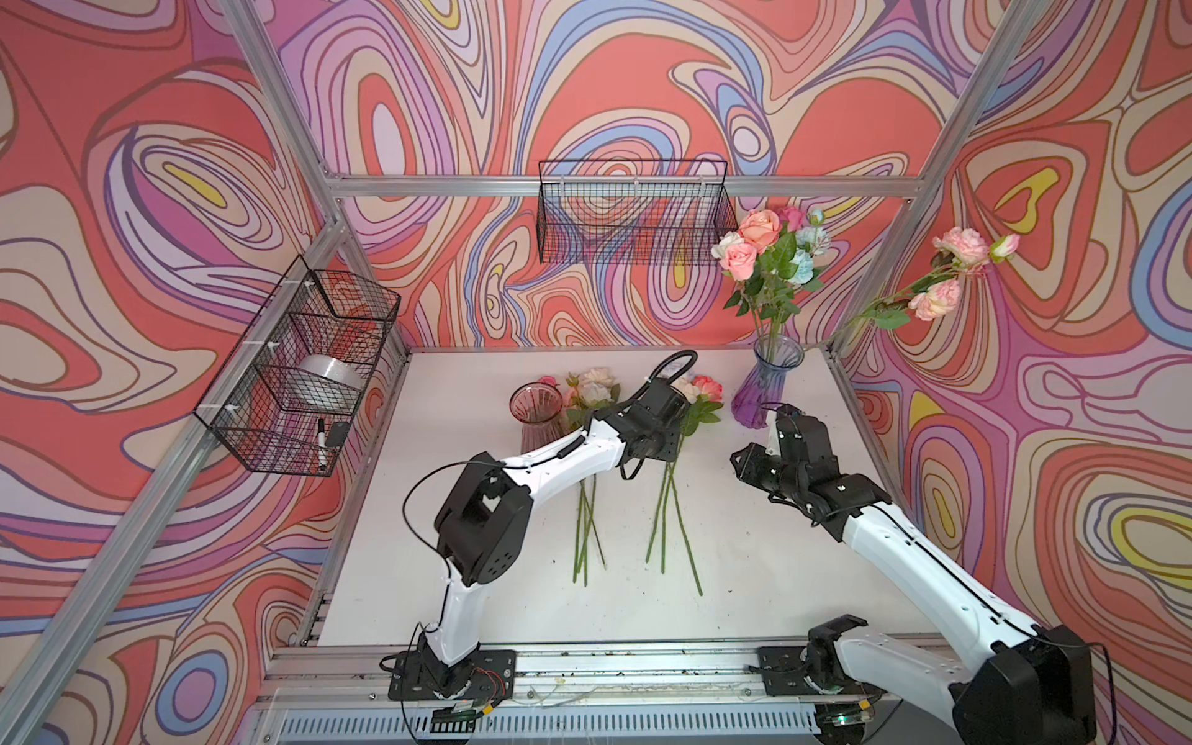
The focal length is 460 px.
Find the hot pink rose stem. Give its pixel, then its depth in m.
(793, 218), 0.885 m
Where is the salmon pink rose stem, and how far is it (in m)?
(760, 228), 0.779 m
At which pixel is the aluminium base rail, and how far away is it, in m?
(703, 692), 0.738 m
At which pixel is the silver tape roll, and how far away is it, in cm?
(321, 371), 74.7 cm
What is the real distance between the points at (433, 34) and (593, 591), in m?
1.000
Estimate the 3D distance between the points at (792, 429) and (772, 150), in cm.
60.1
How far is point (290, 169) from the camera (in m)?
0.832
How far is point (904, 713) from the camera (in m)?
0.688
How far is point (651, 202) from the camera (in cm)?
97.2
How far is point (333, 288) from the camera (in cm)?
96.0
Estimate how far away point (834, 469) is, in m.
0.630
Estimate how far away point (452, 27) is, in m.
0.743
